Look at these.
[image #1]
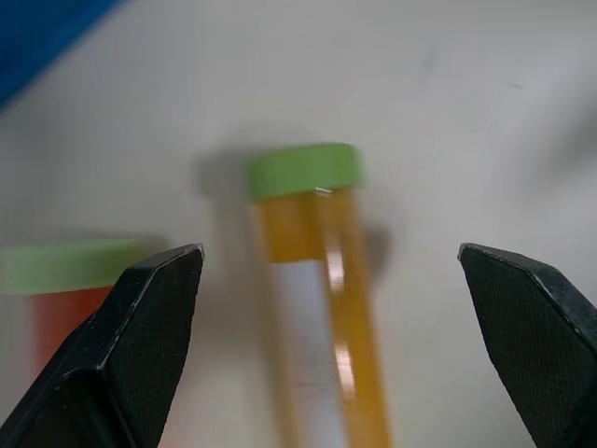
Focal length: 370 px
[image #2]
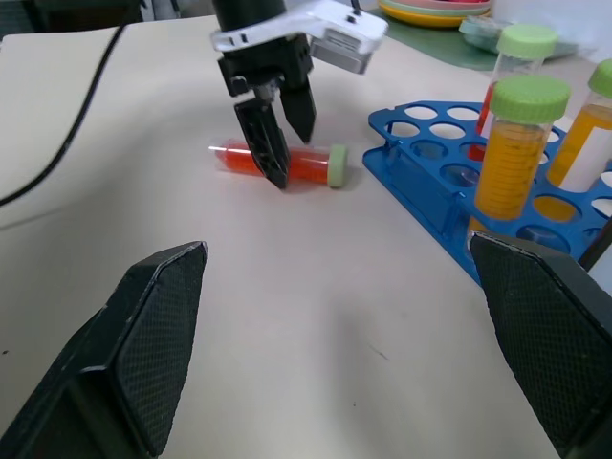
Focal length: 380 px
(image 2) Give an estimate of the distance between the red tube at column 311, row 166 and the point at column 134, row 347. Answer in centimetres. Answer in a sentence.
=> It comes to 25.2cm.
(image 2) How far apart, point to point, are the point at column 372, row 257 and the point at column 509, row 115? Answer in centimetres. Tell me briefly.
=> About 11.4cm apart.
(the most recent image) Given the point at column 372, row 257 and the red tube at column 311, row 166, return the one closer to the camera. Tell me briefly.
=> the point at column 372, row 257
